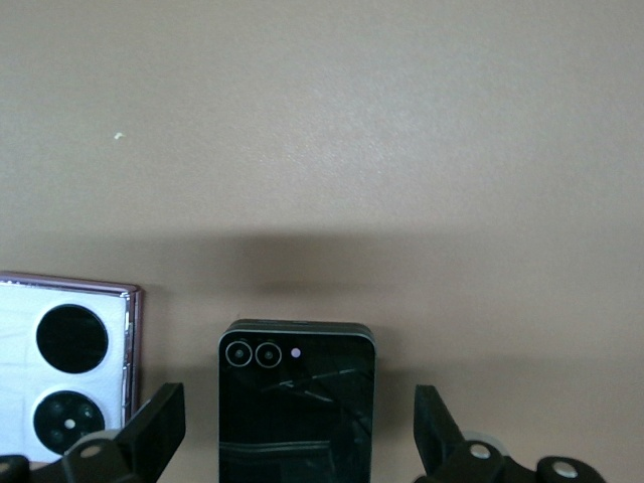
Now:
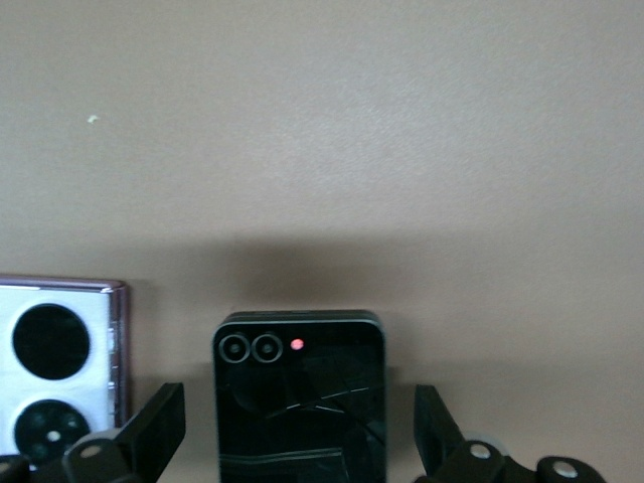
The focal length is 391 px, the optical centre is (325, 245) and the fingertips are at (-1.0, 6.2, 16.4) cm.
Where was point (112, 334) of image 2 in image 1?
[127, 334]
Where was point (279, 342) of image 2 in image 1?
[279, 350]
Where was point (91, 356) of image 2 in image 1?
[107, 354]
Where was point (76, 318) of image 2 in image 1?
[96, 319]
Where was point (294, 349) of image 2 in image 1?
[293, 357]
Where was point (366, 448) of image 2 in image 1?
[354, 446]
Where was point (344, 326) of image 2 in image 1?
[339, 338]
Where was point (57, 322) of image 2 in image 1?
[79, 321]
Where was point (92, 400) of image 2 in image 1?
[106, 394]
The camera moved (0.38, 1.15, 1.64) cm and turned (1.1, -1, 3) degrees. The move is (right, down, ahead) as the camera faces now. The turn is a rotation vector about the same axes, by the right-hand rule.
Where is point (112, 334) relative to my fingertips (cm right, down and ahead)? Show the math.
Match in image 1: (127, 334)
Lens distortion: small
Corrected for the turn = (127, 334) rotated by (-1.1, 1, -3) degrees = (140, 351)
Disparity in x = 140 - 112 = 28 px
Pixels from centre = 140 - 325 = -185 px
Depth = (focal length * move right - pixels from centre * move ahead) / disparity = (391 * 0.38 - (-185) * 1.64) / 28 = (148.58 - (-303.4)) / 28 = 451.98 / 28 = 16.1 cm
Right of the camera = (x - centre x) * depth / focal length = (112 - 325) * 16.1 / 391 = -8.8 cm
Down from the camera = (y - centre y) * depth / focal length = (334 - 245) * 16.1 / 391 = 3.7 cm
Offset = (right, down, depth) - fingertips = (-8.8, 3.7, 16.1) - (-1.0, 6.2, 16.4) = (-7.8, -2.5, -0.3) cm
Would closing now pinch that exact spot? no
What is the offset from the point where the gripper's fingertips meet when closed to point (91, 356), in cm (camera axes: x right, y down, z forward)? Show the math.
Match in image 1: (107, 354)
Lens distortion: small
Corrected for the turn = (107, 354) rotated by (-1.1, 1, -3) degrees = (121, 372)
Disparity in x = 121 - 91 = 30 px
Pixels from centre = 121 - 325 = -204 px
Depth = (focal length * move right - pixels from centre * move ahead) / disparity = (391 * 0.38 - (-204) * 1.64) / 30 = (148.58 - (-334.56)) / 30 = 483.14 / 30 = 16.1 cm
Right of the camera = (x - centre x) * depth / focal length = (91 - 325) * 16.1 / 391 = -9.6 cm
Down from the camera = (y - centre y) * depth / focal length = (356 - 245) * 16.1 / 391 = 4.6 cm
Offset = (right, down, depth) - fingertips = (-9.6, 4.6, 16.1) - (-1.0, 6.2, 16.4) = (-8.6, -1.6, -0.3) cm
Would closing now pinch that exact spot? no
